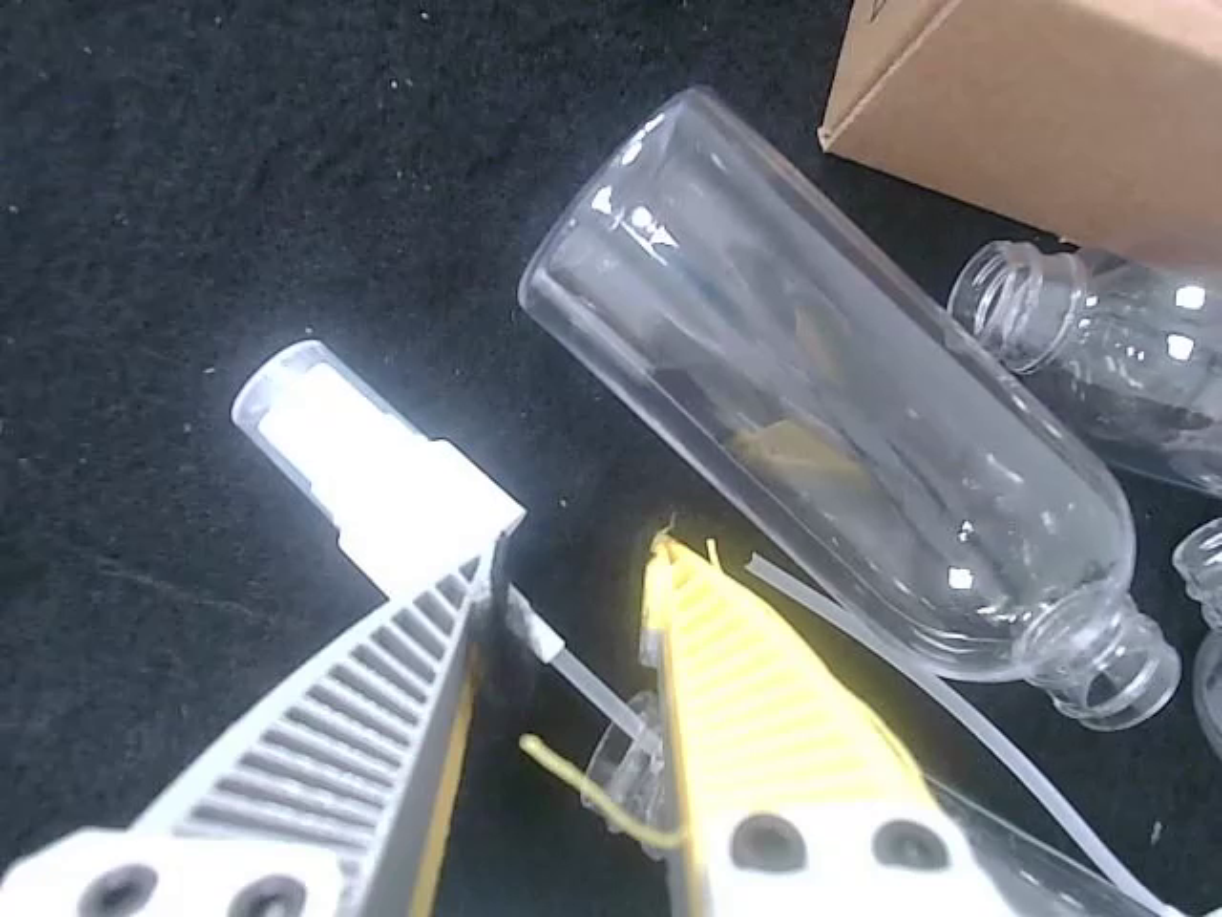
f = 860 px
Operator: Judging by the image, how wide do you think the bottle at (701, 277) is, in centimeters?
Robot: 4.0 cm
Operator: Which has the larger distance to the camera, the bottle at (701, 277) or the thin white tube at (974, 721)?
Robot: the thin white tube
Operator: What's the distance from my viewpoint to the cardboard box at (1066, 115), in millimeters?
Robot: 125 mm
